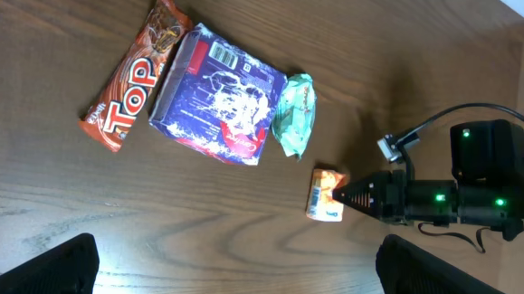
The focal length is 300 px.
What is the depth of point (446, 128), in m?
0.62
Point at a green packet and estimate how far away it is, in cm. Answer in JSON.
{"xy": [293, 119], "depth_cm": 38.0}
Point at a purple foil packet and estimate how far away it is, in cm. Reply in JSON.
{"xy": [217, 101], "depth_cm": 31.8}
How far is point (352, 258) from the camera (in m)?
0.51
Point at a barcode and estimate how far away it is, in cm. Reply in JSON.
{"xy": [221, 54], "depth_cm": 31.7}
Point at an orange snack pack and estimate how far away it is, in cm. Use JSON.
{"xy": [106, 123], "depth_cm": 30.2}
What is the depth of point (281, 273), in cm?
44.1
